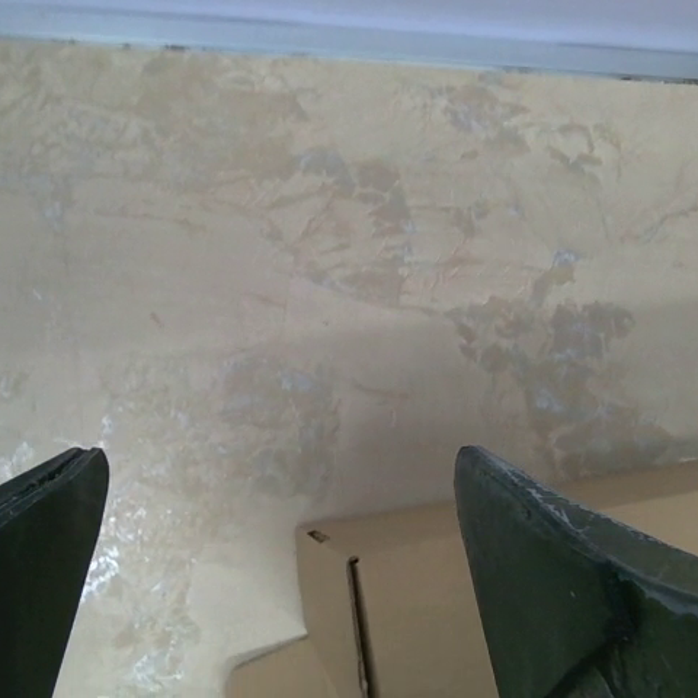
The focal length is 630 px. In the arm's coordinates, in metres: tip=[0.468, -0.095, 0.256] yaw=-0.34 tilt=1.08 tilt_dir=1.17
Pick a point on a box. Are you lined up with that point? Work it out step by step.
Box: at (393, 646)
Spot straight below the gripper: (250, 491)
Error right in the image ~ 0.040 m
Error up in the image ~ -0.052 m
Image right, in the arm's axes = (cos(yaw), sin(yaw)) = (cos(-0.34), sin(-0.34)) = (0.943, -0.333)
Image up, in the arm's axes = (-sin(yaw), cos(yaw)) = (0.333, 0.943)
Move = error right * image right + error up * image up = 0.040 * (0.943, -0.333) + (-0.052) * (0.333, 0.943) = (0.020, -0.062) m
New position = tip + move = (0.468, -0.095) + (0.020, -0.062) = (0.488, -0.157) m
Distance to move = sqrt(0.020**2 + (-0.062)**2) = 0.065 m
Lined up (within 0.02 m)? 0.065 >= 0.02, so no
